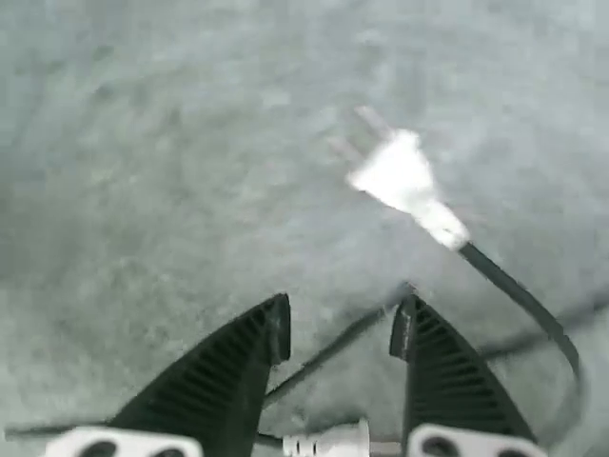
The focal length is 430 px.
distance between the surface at (206,267) and the surface at (450,238): 94 millimetres
the surface at (30,133) depth: 152 millimetres
range to the surface at (268,315): 117 millimetres
sensor-to-surface at (450,238) distance: 157 millimetres
the surface at (89,52) depth (from camera): 138 millimetres
the surface at (558,222) camera depth: 152 millimetres
